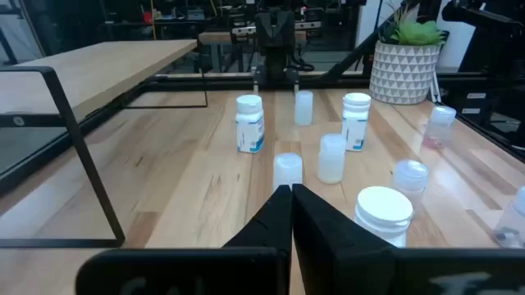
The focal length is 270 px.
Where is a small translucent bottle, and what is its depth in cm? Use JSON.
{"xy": [438, 133], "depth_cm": 41.6}
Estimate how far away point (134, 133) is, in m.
0.501
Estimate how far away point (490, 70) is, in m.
0.694
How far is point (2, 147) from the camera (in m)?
0.409
